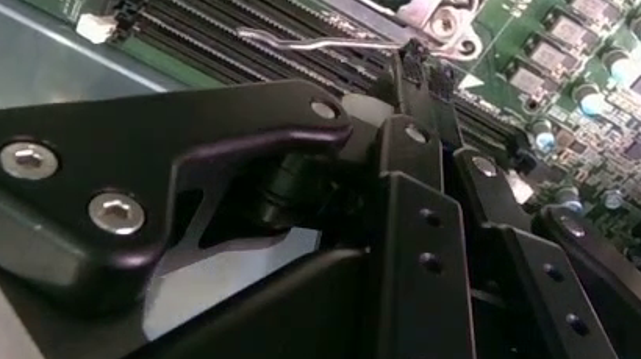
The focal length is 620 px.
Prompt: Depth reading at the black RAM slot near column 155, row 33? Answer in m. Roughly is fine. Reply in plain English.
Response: 0.20 meters, roughly.

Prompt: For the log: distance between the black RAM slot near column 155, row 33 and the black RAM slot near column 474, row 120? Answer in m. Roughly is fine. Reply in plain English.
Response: Approximately 0.11 meters.

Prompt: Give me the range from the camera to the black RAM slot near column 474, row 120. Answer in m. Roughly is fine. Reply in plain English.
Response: Roughly 0.22 meters.

